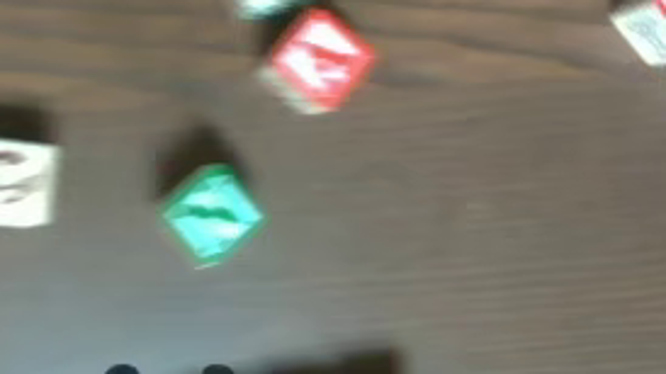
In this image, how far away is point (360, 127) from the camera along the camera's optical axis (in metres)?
0.345

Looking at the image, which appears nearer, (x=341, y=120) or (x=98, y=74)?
(x=98, y=74)

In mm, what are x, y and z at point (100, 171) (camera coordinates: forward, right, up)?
(316, -95, 6)

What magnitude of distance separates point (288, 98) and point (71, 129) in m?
0.092

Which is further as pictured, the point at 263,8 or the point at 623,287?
the point at 623,287

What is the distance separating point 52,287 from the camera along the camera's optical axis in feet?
1.020

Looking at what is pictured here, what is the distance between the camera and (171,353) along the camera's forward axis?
324 mm

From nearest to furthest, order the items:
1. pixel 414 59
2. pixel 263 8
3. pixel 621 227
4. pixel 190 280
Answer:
pixel 263 8, pixel 190 280, pixel 414 59, pixel 621 227

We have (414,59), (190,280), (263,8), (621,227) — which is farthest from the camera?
(621,227)

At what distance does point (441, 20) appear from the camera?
1.160 feet

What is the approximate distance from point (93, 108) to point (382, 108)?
0.122 metres

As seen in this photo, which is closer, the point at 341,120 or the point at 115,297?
the point at 115,297

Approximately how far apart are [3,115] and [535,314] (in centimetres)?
24.0

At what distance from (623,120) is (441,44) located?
8.7 cm

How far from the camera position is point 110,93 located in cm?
31.6

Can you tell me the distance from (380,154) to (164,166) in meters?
0.092

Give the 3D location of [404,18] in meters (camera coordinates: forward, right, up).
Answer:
(0.349, 0.029, 0.073)

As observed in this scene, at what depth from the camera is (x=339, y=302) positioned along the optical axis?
1.125 ft

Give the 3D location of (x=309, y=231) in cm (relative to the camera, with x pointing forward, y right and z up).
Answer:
(33.9, -1.1, -1.9)

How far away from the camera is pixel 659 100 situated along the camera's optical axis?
0.380m

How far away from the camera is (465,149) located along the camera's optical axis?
357mm

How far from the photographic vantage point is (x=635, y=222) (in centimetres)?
37.7

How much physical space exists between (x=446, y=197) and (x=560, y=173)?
0.170 feet
